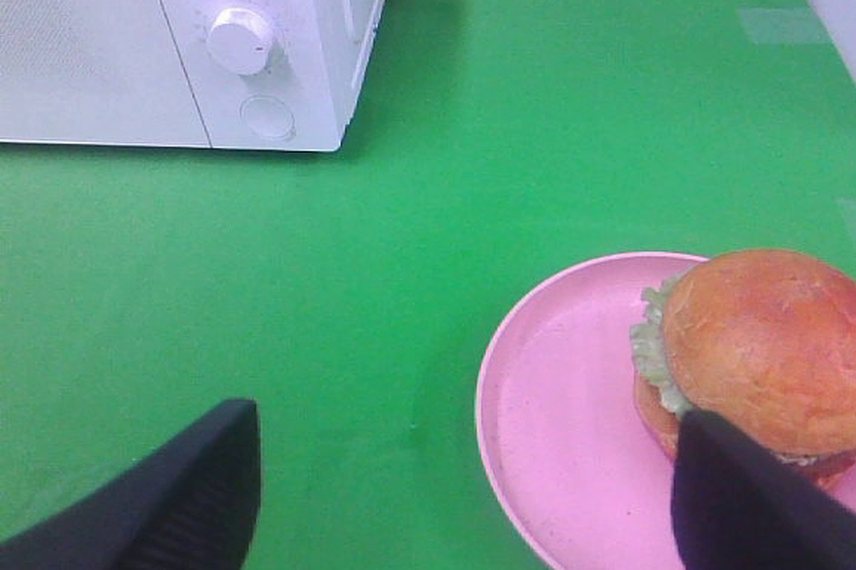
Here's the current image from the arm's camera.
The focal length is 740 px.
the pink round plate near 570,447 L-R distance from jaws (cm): right by 5.2
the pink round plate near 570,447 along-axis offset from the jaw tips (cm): 21.2
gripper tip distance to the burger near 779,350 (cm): 21.7
